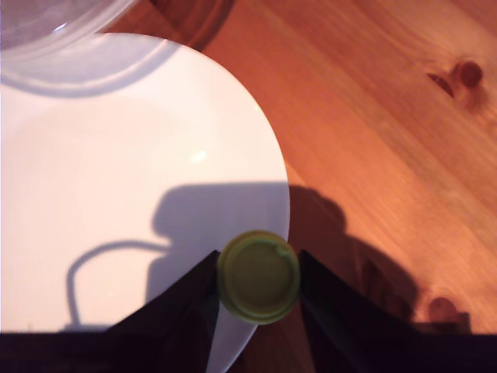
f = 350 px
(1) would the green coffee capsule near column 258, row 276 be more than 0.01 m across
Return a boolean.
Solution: true
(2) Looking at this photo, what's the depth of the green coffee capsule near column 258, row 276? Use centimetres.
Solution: It's 11.6 cm away.
